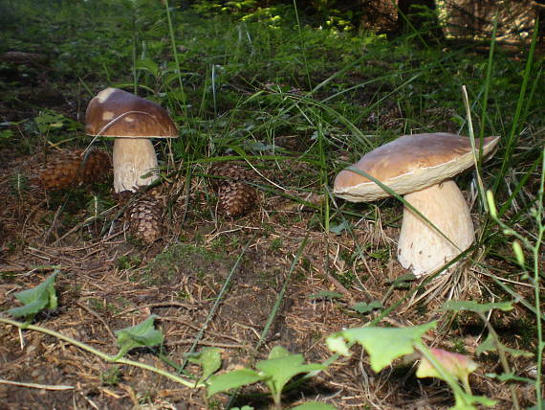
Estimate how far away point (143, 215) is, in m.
0.626
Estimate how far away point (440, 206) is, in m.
0.575
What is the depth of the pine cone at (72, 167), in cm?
69.2
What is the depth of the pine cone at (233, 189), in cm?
65.7
